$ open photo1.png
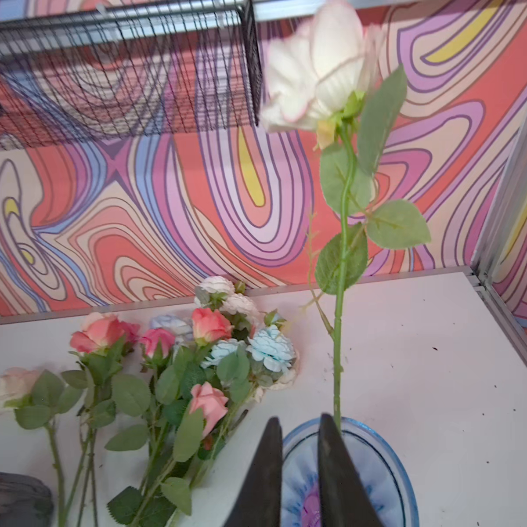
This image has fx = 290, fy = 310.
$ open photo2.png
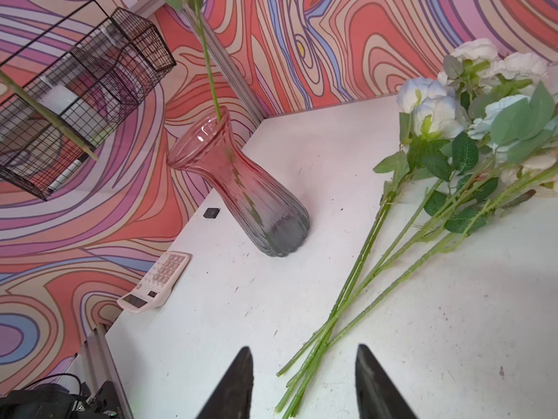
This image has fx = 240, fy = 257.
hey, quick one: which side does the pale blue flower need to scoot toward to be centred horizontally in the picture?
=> Left
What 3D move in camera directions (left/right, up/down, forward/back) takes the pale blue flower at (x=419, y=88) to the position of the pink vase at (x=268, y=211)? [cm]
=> Left by 22.0 centimeters; down by 16.6 centimeters; forward by 0.2 centimeters
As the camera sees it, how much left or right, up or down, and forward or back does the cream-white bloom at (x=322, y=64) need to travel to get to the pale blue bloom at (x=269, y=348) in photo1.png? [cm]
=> Left by 5.1 centimeters; down by 21.4 centimeters; forward by 25.1 centimeters
